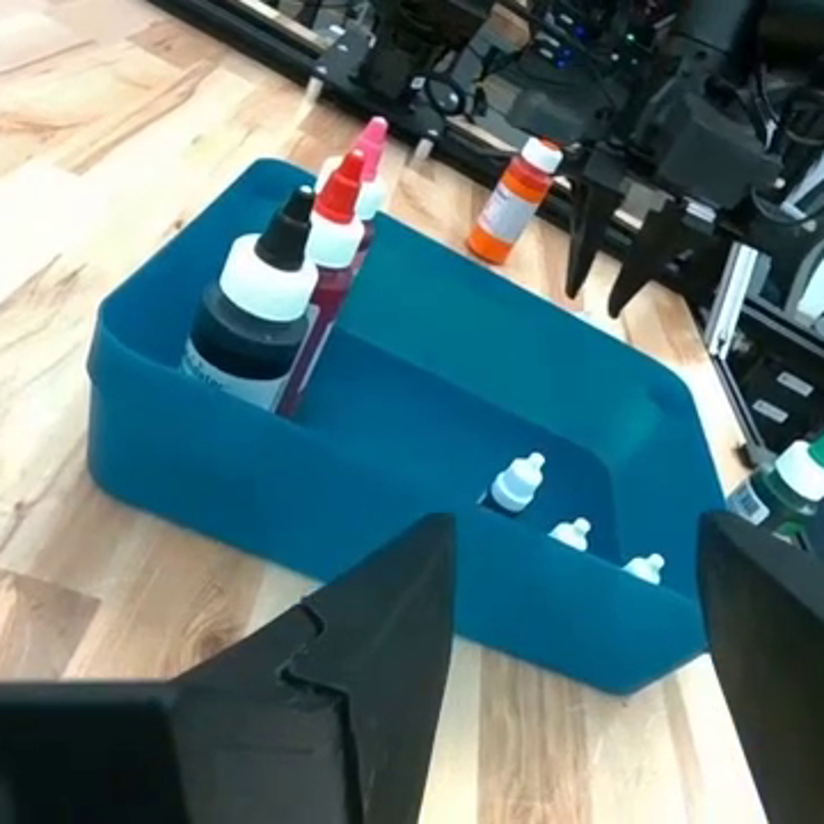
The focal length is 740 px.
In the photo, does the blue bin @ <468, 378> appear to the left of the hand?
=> Yes
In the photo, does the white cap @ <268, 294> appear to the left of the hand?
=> Yes
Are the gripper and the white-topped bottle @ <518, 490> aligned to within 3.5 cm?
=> No
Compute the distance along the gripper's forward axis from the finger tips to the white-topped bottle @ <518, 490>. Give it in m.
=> Approximately 0.191 m.
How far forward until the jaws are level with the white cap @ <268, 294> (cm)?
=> 13.0 cm more.
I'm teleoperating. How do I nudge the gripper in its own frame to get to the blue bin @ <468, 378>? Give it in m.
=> The fingertips will meet the blue bin @ <468, 378> after a gripper-frame move of 0.038 m to the left, 0.068 m down and 0.310 m forward.
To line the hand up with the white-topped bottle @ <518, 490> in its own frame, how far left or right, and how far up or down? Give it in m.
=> Go 0.010 m to the left and 0.082 m down.
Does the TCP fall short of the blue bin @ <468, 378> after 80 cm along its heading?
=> No
